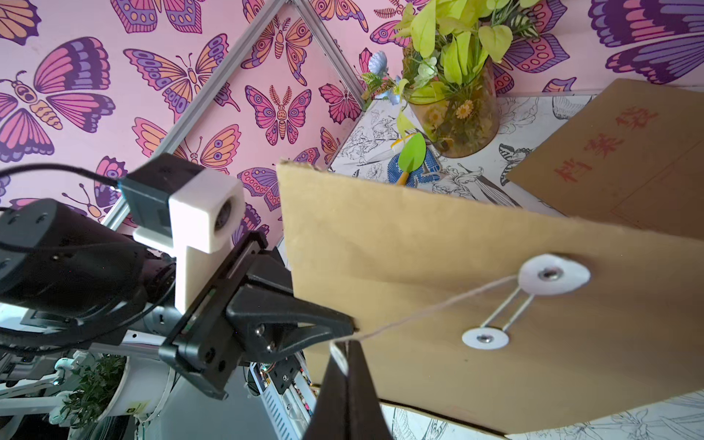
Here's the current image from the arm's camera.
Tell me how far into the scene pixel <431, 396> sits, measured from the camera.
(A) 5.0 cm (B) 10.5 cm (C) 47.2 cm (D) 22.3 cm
D
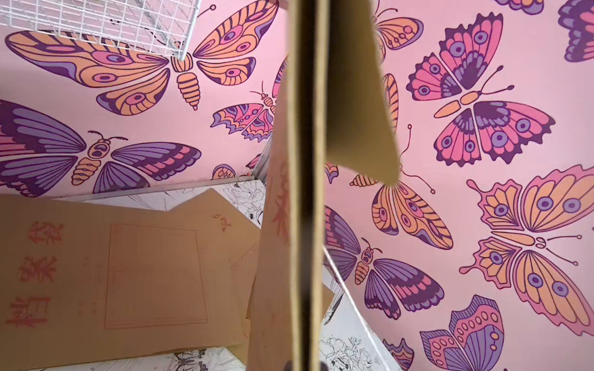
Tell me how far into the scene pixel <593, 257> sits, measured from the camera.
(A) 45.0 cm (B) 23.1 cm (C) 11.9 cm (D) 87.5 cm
A
